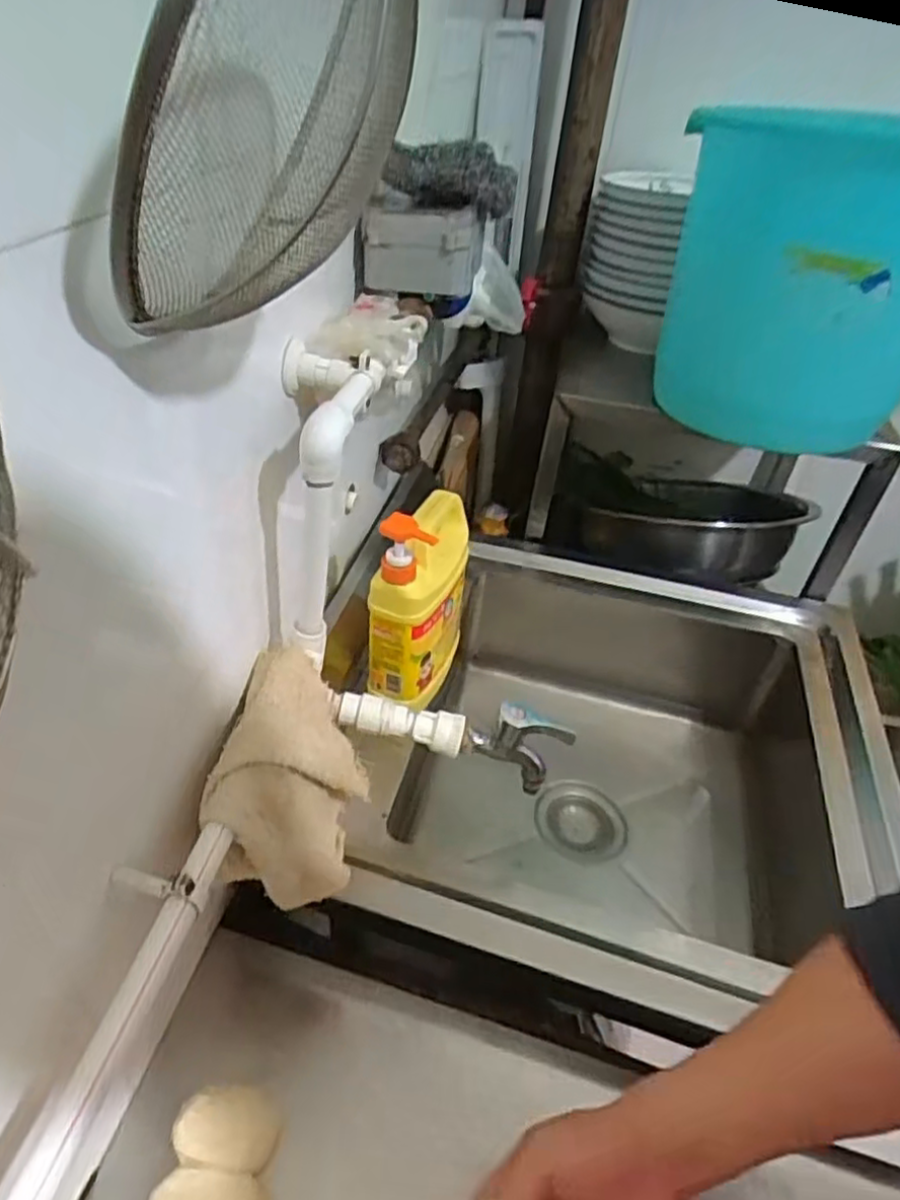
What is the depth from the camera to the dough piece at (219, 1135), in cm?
52.1
